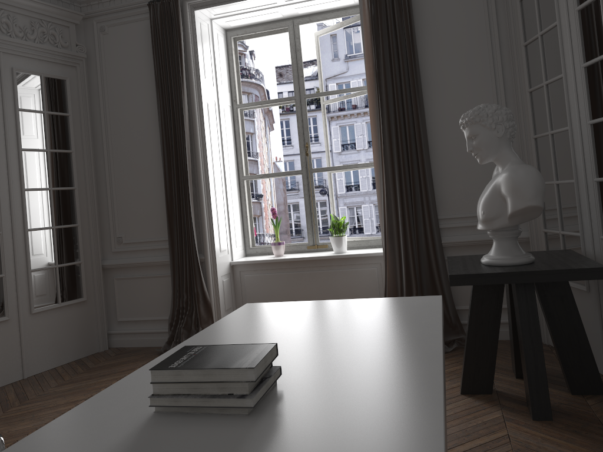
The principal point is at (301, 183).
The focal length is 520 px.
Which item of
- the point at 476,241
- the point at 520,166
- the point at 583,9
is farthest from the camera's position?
the point at 476,241

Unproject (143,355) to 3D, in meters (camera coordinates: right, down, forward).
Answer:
(-1.36, 1.48, 4.48)

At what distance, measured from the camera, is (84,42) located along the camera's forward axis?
4.99 m

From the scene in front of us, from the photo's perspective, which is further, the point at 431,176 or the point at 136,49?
the point at 136,49

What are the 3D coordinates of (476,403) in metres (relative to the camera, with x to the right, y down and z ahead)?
(0.97, 1.22, 2.88)

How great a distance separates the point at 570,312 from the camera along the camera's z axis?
113 inches

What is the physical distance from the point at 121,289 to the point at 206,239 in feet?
3.32

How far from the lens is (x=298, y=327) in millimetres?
1907

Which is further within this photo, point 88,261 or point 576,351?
point 88,261

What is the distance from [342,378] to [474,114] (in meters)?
2.04

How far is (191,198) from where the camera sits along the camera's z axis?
4.55 m

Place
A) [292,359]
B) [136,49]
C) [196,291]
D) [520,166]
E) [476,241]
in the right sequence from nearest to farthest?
[292,359] → [520,166] → [476,241] → [196,291] → [136,49]

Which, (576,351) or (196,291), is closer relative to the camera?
(576,351)

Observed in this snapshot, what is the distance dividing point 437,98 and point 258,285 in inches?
92.1

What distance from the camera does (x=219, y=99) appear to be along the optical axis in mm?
5030

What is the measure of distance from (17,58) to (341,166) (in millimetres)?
2967

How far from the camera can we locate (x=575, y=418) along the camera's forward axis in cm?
260

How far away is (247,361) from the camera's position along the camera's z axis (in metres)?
1.21

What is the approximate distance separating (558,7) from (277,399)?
3050 mm

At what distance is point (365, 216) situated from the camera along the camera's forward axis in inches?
309

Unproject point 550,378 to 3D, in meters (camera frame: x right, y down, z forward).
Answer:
(1.50, 1.18, 3.14)

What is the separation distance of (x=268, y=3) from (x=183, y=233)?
2230 mm

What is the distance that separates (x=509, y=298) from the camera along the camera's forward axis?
3103mm
